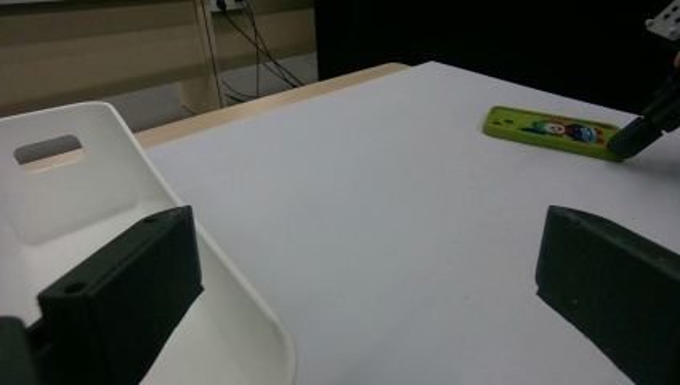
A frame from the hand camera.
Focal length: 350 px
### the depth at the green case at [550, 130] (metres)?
0.420

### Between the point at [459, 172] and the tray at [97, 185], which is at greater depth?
point at [459, 172]

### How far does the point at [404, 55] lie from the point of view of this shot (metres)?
1.418

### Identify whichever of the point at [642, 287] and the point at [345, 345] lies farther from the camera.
point at [345, 345]

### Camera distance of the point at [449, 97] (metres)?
0.546

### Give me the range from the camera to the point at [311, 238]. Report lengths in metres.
0.284

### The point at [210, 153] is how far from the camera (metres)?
0.391

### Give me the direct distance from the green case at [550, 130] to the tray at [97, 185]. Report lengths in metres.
0.482

